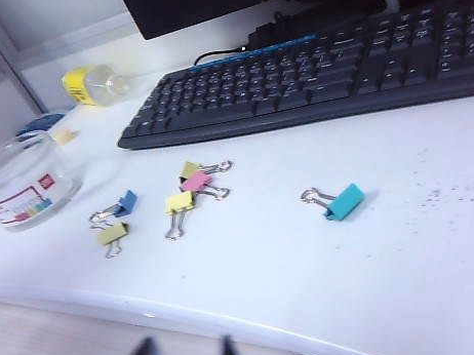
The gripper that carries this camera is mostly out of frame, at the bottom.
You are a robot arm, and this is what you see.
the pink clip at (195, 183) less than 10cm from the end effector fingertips no
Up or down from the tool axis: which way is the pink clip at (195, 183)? down
